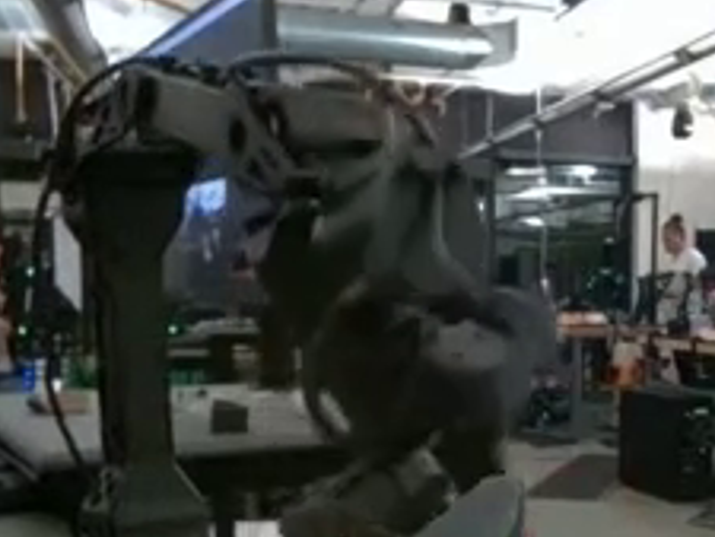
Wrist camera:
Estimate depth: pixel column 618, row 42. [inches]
About 215.3 in from the camera.
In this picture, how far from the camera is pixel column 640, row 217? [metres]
Depth: 5.573 m.
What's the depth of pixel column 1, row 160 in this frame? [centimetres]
Its depth is about 558.0 cm.
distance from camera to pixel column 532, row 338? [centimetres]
About 51.1 cm.
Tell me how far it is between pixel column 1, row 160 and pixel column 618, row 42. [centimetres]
They're about 318.9 cm apart.
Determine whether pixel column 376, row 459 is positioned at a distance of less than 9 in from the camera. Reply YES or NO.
NO
